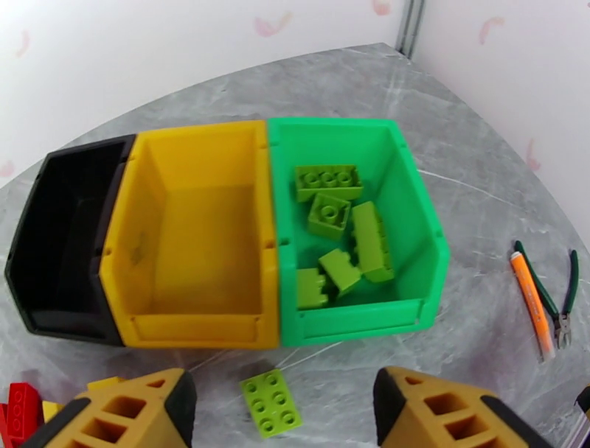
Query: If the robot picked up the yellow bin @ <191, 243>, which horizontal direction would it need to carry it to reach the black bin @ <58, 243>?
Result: left
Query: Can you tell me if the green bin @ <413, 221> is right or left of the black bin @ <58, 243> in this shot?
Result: right
